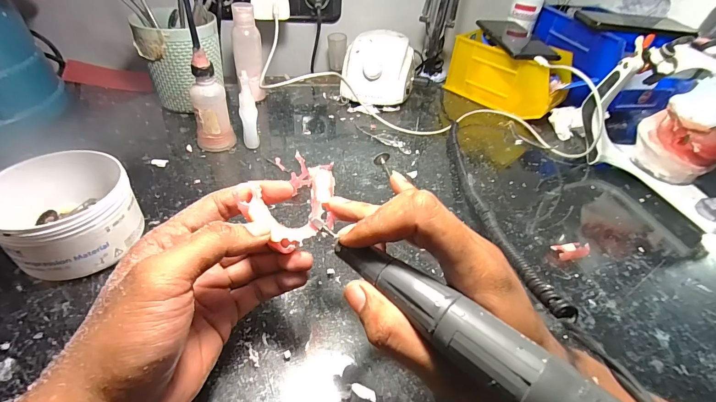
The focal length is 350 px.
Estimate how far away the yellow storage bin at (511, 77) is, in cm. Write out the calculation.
Endpoints: (454, 44), (564, 99)
Real size ≈ 19.8 cm
Size in pixels = √((564 - 454)² + (99 - 44)²) = 123 px
Distance = focal length · real size / size in pixels = 350 · 19.8 / 123 = 56.3 cm
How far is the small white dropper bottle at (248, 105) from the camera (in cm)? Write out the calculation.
Endpoints: (245, 70), (250, 149)
Real size ≈ 9.1 cm
Size in pixels = √((250 - 245)² + (149 - 70)²) = 79 px
Distance = focal length · real size / size in pixels = 350 · 9.1 / 79 = 40.3 cm
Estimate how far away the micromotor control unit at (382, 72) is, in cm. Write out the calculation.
Endpoints: (377, 29), (377, 105)
Real size ≈ 11.8 cm
Size in pixels = 105 - 29 = 76 px
Distance = focal length · real size / size in pixels = 350 · 11.8 / 76 = 54.3 cm
